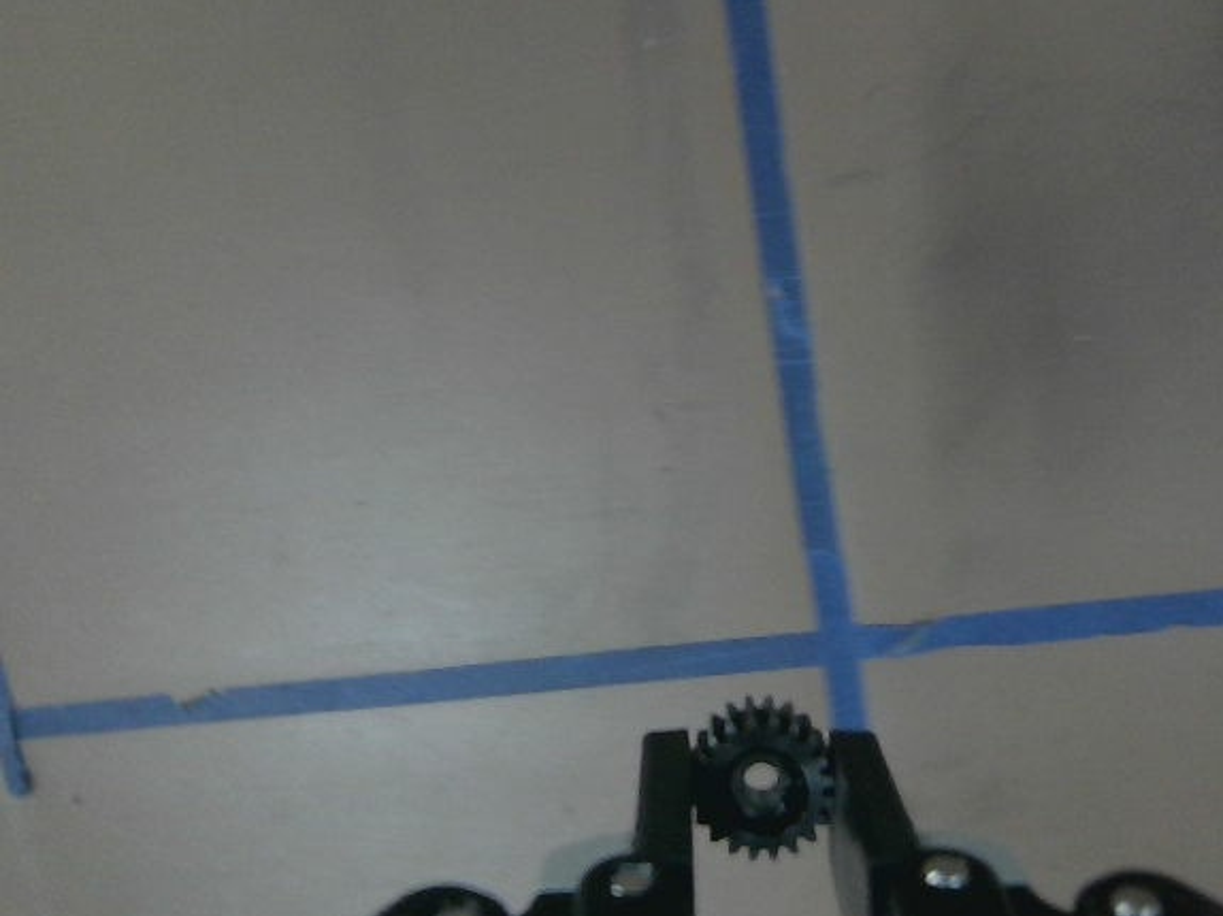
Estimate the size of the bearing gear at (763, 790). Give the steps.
Actual size ≈ 2.1 cm
Edges: (759, 704), (767, 851)
Apparent size = √((767 − 759)² + (851 − 704)²) = 147 px
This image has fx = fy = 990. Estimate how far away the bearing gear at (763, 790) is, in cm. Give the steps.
Distance from the camera = focal length × actual size ÷ apparent size = 990 × 2.1 ÷ 147 = 14.1 cm
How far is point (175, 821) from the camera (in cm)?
28.9
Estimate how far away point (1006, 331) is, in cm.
24.5
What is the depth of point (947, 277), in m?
0.243
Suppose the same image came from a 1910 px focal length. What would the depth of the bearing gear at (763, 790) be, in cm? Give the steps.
Distance from the camera = focal length × actual size ÷ apparent size = 1910 × 2.1 ÷ 147 = 27.3 cm
